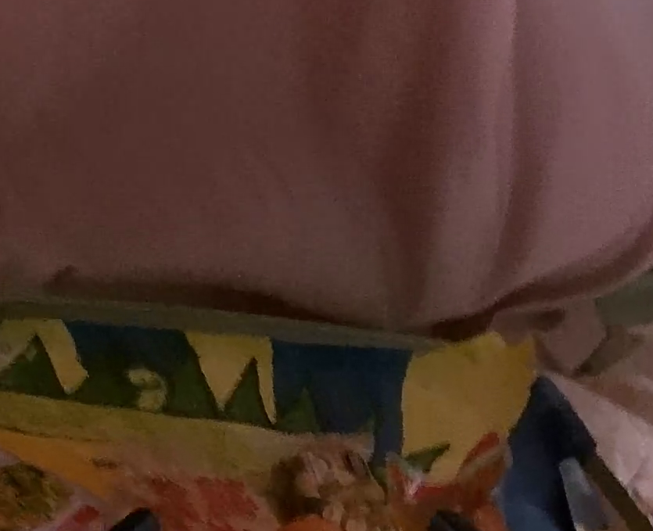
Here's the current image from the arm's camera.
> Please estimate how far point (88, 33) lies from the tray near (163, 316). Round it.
Approx. 25 centimetres.
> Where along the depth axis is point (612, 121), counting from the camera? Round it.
Approx. 44 centimetres.
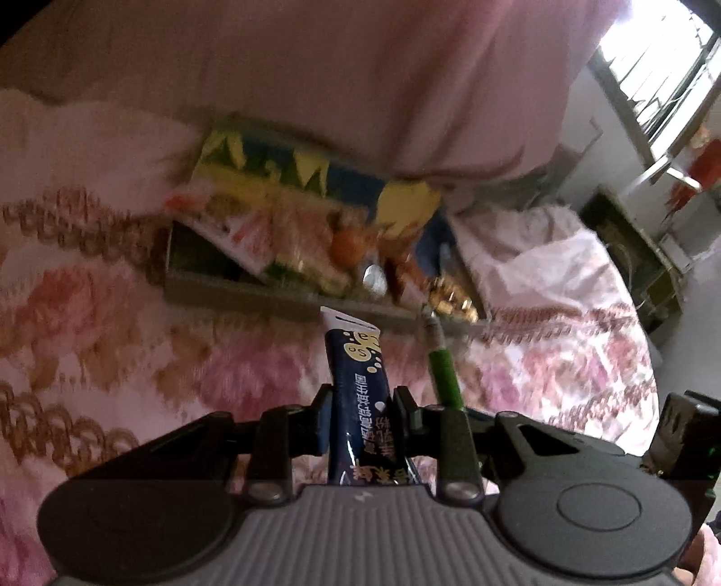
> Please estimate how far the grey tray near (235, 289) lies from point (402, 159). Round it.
Approx. 42 centimetres.
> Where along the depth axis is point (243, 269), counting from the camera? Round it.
Approx. 25 centimetres.
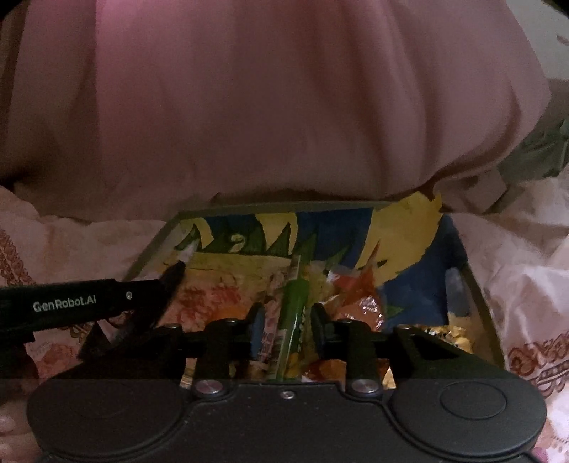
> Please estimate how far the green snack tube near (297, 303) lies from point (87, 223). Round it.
Approx. 45 centimetres.
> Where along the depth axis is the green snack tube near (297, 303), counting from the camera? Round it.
Approx. 20 centimetres.
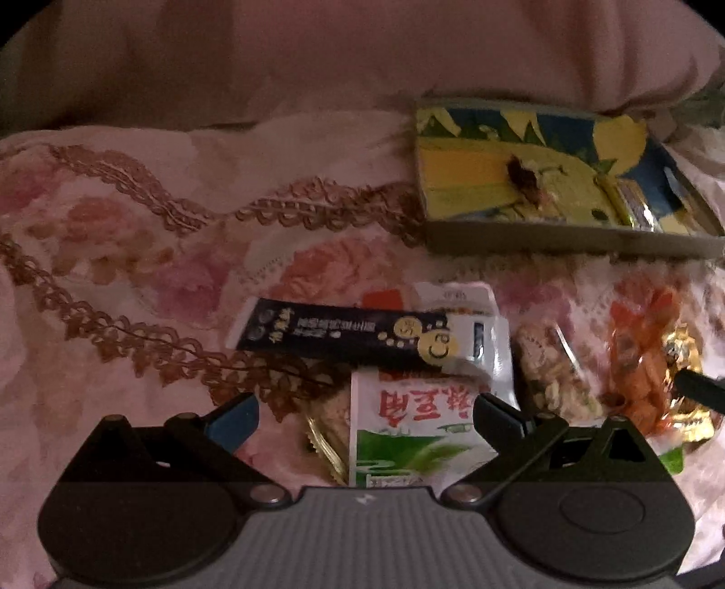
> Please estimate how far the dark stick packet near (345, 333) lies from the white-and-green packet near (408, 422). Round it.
Approx. 6 centimetres.
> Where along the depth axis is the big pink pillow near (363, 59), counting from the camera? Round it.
Approx. 44 centimetres.
